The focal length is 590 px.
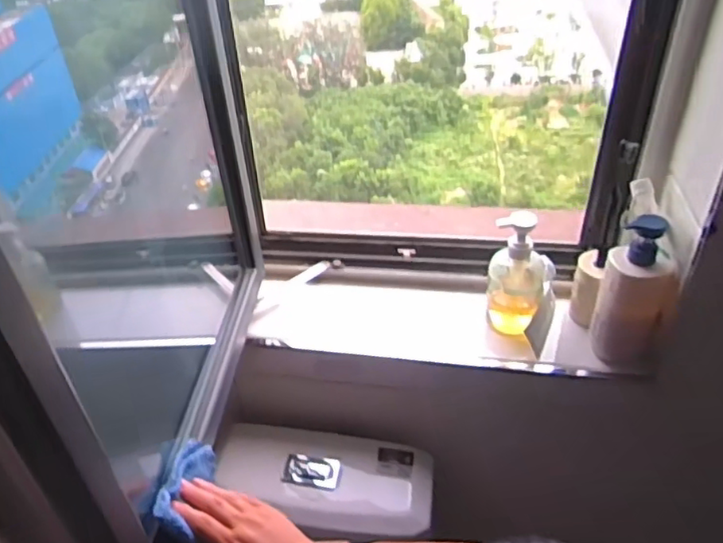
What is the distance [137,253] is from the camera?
1.03 meters

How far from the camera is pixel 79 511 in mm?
427

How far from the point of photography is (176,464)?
24.45 inches

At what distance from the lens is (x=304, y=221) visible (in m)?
1.22

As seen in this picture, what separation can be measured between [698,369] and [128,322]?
0.89 m

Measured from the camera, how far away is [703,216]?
727 millimetres

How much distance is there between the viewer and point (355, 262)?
1041 mm

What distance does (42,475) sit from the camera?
1.293 ft

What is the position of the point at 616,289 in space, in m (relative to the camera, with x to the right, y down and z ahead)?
(0.324, 0.023, 0.833)

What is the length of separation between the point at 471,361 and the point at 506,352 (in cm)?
5.9

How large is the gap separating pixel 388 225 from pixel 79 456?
87.1cm

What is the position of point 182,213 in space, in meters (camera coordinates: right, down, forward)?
(-0.321, -0.102, 1.011)

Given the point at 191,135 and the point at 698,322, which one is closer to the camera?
the point at 698,322

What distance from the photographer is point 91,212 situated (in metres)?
0.97

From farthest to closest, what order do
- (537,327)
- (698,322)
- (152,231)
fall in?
(152,231) > (537,327) > (698,322)

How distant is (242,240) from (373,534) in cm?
46.5

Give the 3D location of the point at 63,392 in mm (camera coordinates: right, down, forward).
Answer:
(-208, 84, 386)

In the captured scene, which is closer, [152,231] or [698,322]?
[698,322]

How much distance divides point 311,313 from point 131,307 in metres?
0.34

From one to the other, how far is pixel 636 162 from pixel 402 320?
1.355 ft

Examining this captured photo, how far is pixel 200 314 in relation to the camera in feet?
3.54

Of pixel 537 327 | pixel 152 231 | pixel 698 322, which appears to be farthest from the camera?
pixel 152 231

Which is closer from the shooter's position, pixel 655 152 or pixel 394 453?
pixel 655 152
